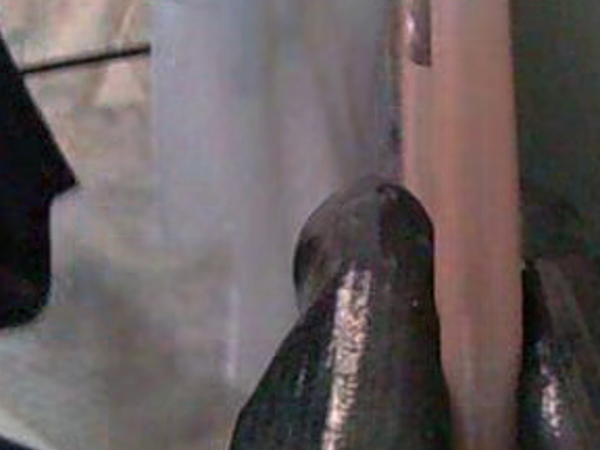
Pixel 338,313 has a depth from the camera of 6.5 centimeters.
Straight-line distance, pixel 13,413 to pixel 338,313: 88.6 centimeters.
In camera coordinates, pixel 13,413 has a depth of 88.3 centimeters.
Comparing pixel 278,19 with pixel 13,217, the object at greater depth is pixel 13,217.
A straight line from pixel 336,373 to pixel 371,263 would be 1.1 centimeters long.
